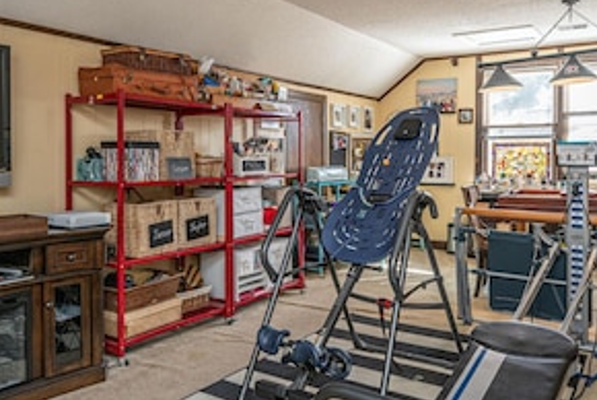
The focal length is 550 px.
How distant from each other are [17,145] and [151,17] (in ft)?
4.42

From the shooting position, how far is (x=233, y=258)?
14.8 feet

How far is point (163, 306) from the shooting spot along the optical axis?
12.8 feet

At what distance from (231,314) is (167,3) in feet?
7.88

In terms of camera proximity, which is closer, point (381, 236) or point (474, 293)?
point (381, 236)

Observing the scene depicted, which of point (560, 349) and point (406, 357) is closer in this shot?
point (560, 349)

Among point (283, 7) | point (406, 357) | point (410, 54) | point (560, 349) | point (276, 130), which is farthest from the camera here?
point (410, 54)

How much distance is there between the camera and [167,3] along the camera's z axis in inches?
159

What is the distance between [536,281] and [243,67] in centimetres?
343

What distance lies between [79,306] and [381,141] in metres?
1.95

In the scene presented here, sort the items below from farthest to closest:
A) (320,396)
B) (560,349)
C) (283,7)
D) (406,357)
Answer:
1. (283,7)
2. (406,357)
3. (560,349)
4. (320,396)

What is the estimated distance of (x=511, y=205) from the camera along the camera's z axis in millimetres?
4382

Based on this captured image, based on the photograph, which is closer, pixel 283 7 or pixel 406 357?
pixel 406 357

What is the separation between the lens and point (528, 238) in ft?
14.4

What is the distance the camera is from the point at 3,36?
3468 mm

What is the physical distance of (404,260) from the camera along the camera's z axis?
276 centimetres

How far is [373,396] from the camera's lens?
1375mm

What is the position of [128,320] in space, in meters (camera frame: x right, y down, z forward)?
(-1.10, 0.78, 3.65)

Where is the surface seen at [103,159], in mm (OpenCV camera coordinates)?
(-1337, -285, 3822)

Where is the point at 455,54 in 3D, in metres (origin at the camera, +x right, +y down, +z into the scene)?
(2.08, -1.92, 7.11)

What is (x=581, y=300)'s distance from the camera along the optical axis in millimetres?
3316

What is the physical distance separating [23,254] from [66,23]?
162cm

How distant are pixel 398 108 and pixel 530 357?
5.52 m
